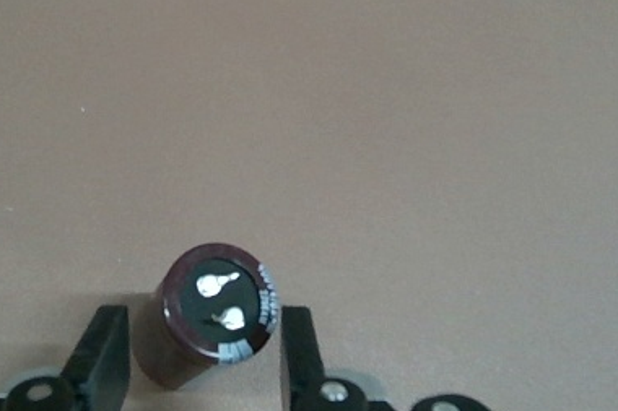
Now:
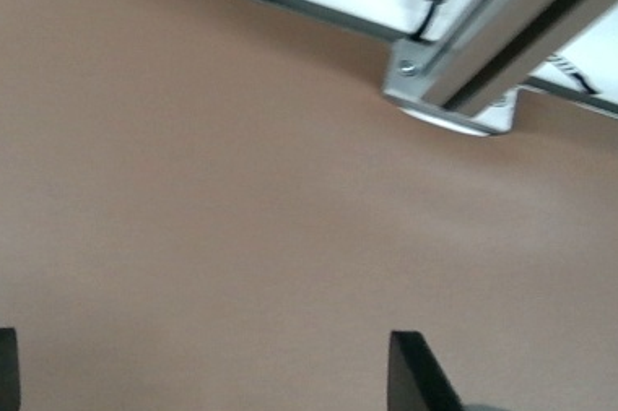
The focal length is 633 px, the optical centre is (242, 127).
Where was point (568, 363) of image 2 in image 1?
[258, 92]
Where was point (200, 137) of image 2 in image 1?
out of view
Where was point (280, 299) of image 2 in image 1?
out of view
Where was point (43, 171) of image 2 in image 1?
out of view
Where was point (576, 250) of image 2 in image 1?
out of view
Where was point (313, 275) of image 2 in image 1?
out of view
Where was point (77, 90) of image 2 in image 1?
out of view
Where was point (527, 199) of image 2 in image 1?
out of view
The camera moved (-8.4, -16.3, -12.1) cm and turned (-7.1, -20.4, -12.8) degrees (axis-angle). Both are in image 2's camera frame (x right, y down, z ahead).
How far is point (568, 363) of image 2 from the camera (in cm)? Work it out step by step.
Match in image 1: (258, 92)
Lens distortion: small
With the camera's turn undone = (258, 92) rotated by (7.1, 20.4, 12.8) degrees = (514, 38)
Disparity in y = 38 - 363 = -325 px
Pixels from centre = 38 - 127 = -89 px
Depth = (focal length * move down - pixels from centre * move ahead) / disparity = (633 * (-16.3) - (-89) * (-12.1)) / (-325) = (-10317.9 - 1076.9) / (-325) = -11394.8 / (-325) = 35.1 cm
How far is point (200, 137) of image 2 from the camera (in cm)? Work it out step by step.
Match in image 1: out of view, so can't triangulate
Depth ~ 37.5 cm
